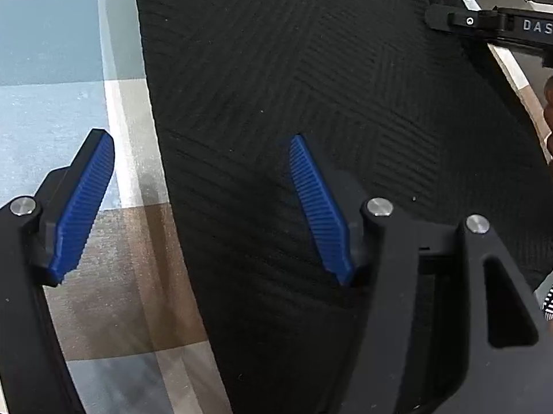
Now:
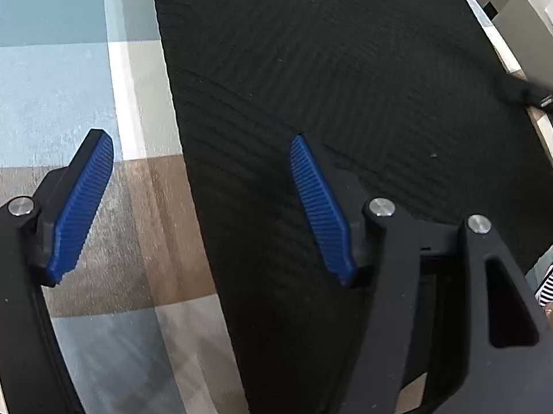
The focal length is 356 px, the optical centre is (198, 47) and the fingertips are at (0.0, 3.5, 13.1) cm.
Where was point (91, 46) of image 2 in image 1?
[87, 86]
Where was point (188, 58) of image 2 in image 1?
[167, 111]
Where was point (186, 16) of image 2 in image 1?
[168, 54]
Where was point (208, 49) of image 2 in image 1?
[189, 96]
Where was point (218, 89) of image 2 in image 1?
[197, 146]
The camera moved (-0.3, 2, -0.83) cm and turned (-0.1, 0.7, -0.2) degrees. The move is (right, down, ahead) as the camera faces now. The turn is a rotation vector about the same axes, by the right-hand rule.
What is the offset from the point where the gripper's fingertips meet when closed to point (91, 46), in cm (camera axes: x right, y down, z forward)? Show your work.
Match in image 1: (87, 86)
Lens distortion: small
Without the rotation = (87, 86) rotated by (0.1, -0.7, 0.2) degrees = (82, 85)
Parallax in y = 85 - 46 = 39 px
Pixels from centre = 85 - 47 = 38 px
Depth = (focal length · move down - pixels from centre · move ahead) / parallax = (356 · 2 - 38 · (-0.83)) / 39 = (712 - (-31.54)) / 39 = 743.54 / 39 = 19.1 cm
Right of the camera ≈ -5.9 cm
Down from the camera ≈ 0.0 cm
Offset = (right, down, depth) - fingertips = (-5.9, 0.0, 19.1) - (0.0, 3.5, 13.1) = (-5.9, -3.5, 6.0) cm
Is that point where the fingertips would close? no
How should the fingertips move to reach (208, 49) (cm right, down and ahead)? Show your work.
Match in image 1: (189, 96)
Lens distortion: small
Without the rotation = (189, 96) rotated by (0.1, -0.7, 0.2) degrees = (184, 95)
Parallax in y = 95 - 49 = 46 px
Pixels from centre = 95 - 47 = 48 px
Depth = (focal length · move down - pixels from centre · move ahead) / parallax = (356 · 2 - 48 · (-0.83)) / 46 = (712 - (-39.84)) / 46 = 751.84 / 46 = 16.3 cm
Right of the camera = (x - centre x) · depth / focal length = (208 - 198) · 16.3 / 356 = 0.5 cm
Down from the camera = (y - centre y) · depth / focal length = (49 - 47) · 16.3 / 356 = 0.1 cm
Offset = (right, down, depth) - fingertips = (0.5, 0.1, 16.3) - (0.0, 3.5, 13.1) = (0.5, -3.4, 3.2) cm
Is that point where the fingertips would close? no
